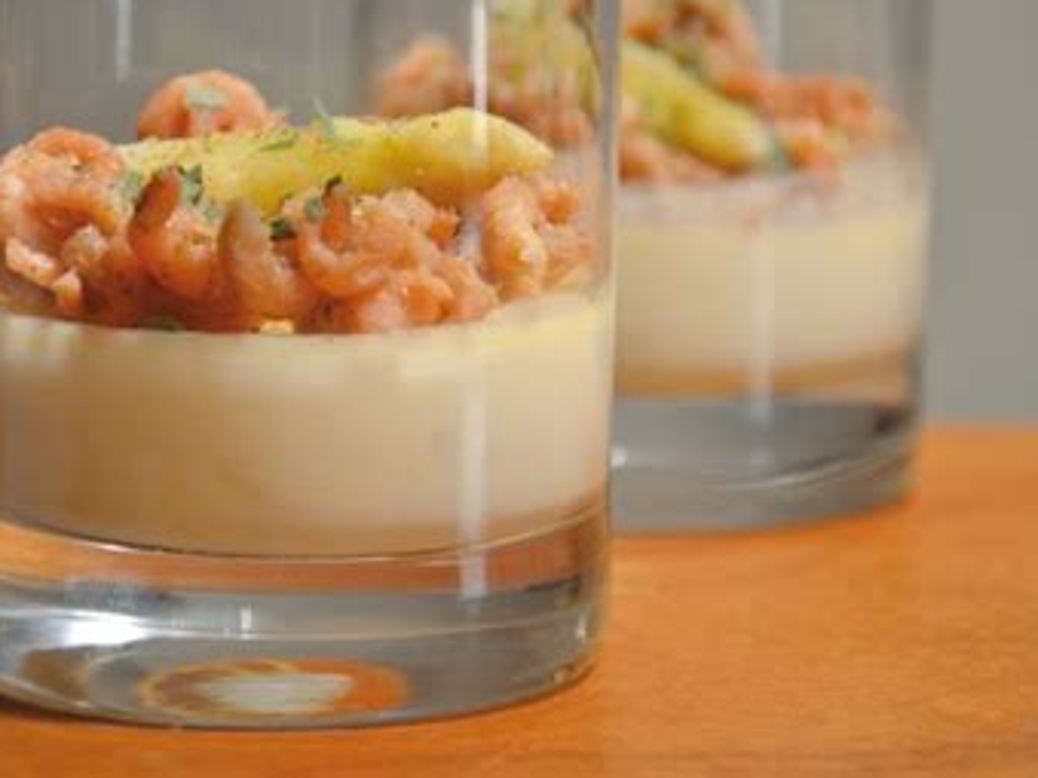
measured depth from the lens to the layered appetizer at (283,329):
553 mm
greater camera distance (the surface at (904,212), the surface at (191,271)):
the surface at (904,212)
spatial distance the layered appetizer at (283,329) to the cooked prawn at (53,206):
29 mm
